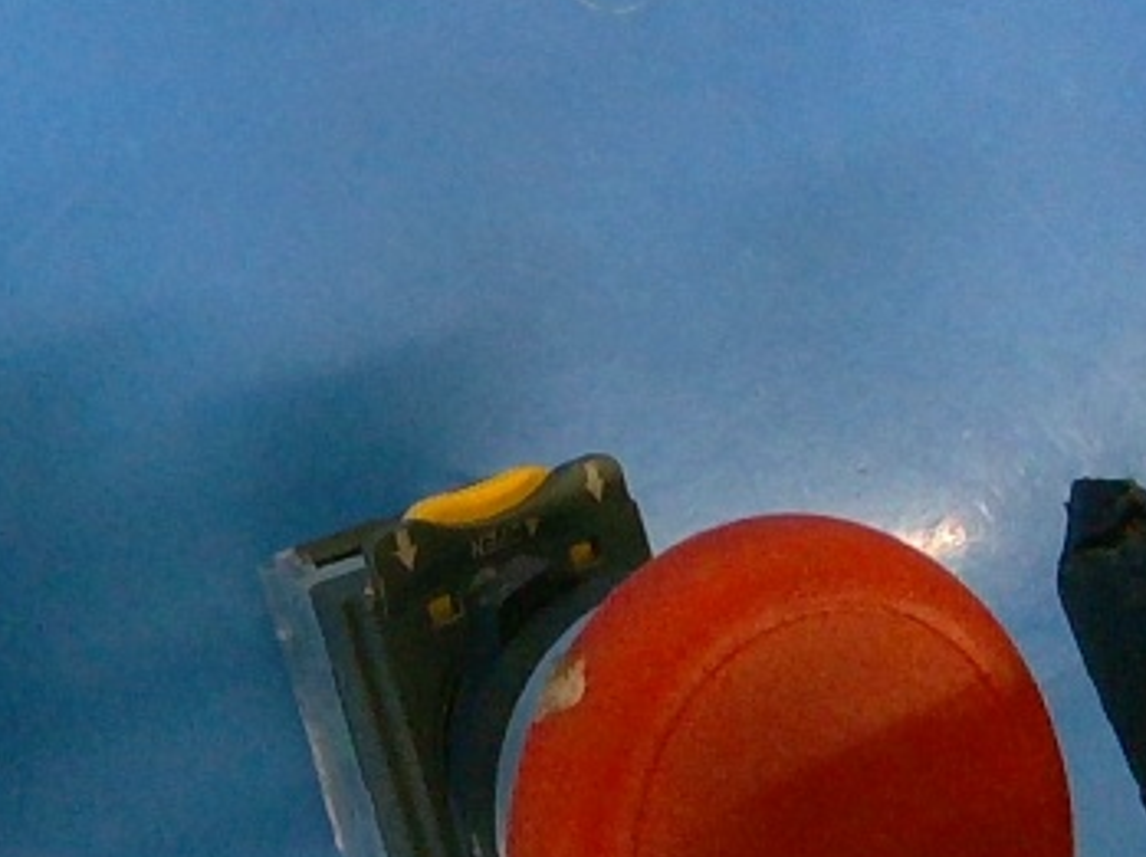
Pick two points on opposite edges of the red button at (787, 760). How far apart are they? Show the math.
Real span: about 3.2 cm
Opposite edges: (523, 760), (1058, 760)
Apparent span = 1058 - 523 = 535 px
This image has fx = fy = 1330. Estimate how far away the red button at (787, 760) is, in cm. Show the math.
Depth = focal length * real span / apparent span = 1330 * 3.2 / 535 = 8.0 cm
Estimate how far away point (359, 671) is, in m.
0.107
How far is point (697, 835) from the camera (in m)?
0.072
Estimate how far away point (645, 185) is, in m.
0.164
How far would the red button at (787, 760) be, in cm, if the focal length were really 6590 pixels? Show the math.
Depth = focal length * real span / apparent span = 6590 * 3.2 / 535 = 39.4 cm
